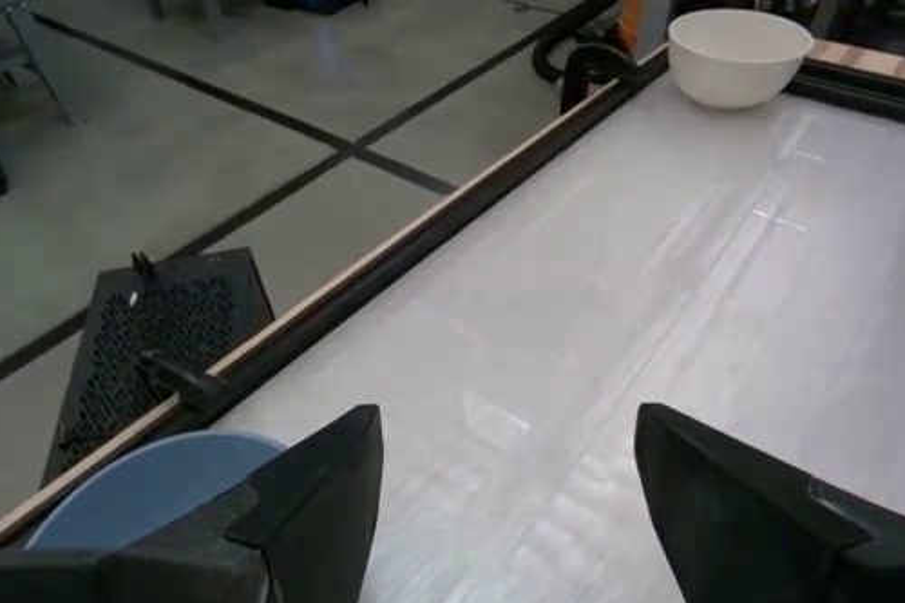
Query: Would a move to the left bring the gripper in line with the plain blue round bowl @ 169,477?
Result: yep
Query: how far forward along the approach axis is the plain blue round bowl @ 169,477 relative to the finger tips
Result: 0.174 meters
